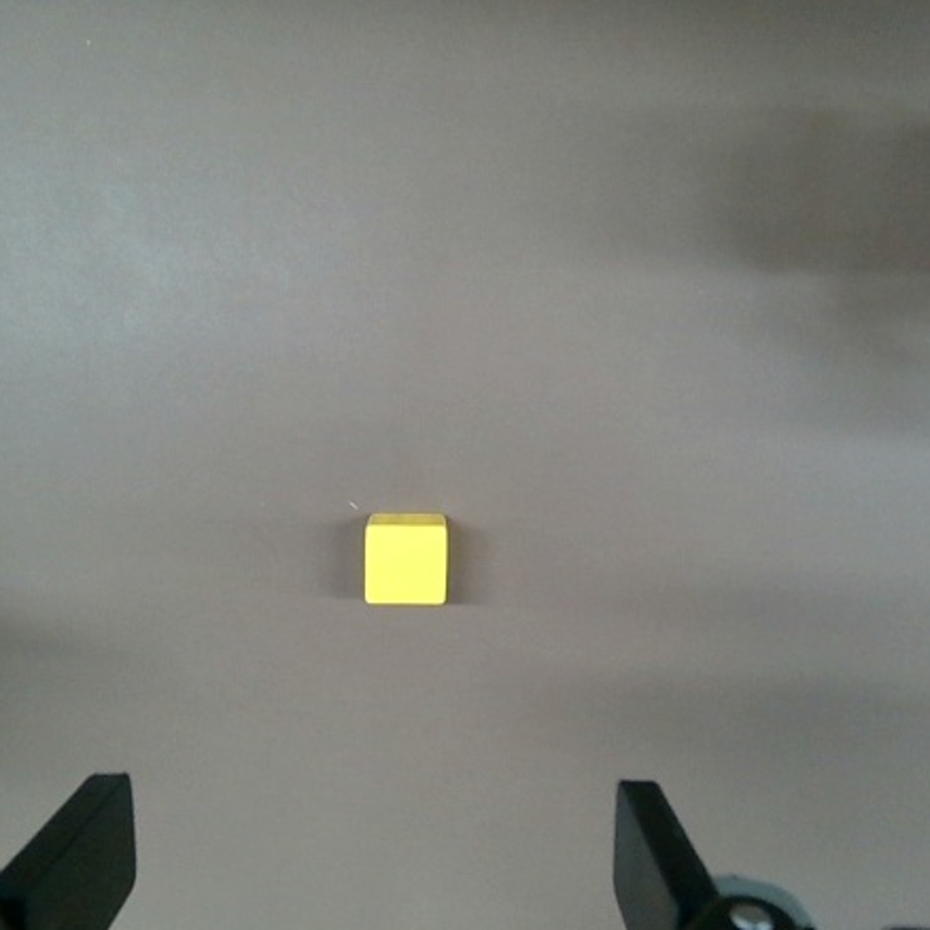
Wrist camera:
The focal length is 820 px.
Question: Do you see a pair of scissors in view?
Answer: No, there are no scissors in view.

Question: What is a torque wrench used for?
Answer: A torque wrench is used to tighten a bolt or nut to a specific torque.

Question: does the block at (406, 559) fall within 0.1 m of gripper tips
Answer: No.

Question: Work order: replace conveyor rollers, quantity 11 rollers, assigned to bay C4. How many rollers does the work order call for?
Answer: 11 rollers.

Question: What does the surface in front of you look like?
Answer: A plain, smooth grey surface.

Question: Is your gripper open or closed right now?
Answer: My gripper is open, with its two fingers spread well apart.

